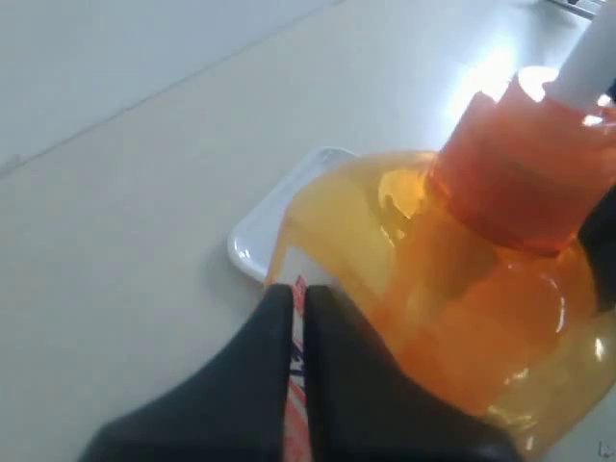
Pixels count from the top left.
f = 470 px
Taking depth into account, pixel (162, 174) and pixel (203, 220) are 6 cm apart.
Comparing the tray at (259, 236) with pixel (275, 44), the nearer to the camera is the tray at (259, 236).
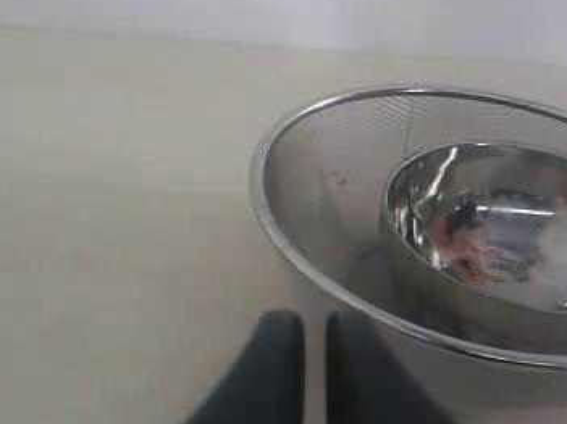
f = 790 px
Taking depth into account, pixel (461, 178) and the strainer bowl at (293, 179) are 7 cm apart.
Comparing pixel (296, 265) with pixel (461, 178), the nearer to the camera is pixel (296, 265).
